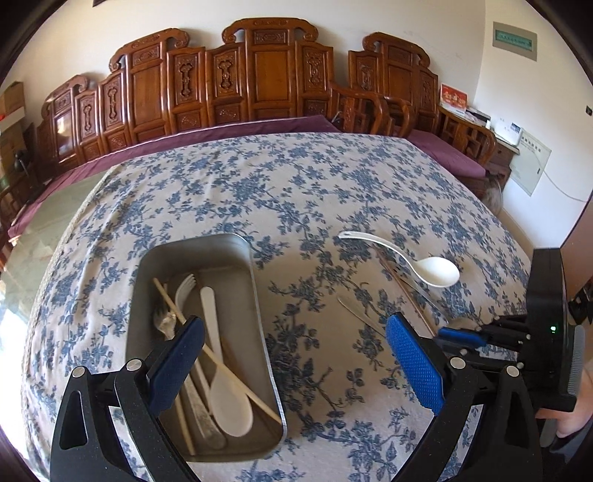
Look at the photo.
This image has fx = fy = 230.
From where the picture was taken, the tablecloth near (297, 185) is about 0.40 m away.
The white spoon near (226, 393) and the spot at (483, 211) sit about 0.60 m from each other.
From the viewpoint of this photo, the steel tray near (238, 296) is 0.24 m away.
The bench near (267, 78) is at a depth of 0.96 m.
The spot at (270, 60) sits 0.90 m from the camera.
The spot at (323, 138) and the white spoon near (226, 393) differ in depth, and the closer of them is the white spoon near (226, 393).
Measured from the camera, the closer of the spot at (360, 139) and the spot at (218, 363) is the spot at (218, 363).
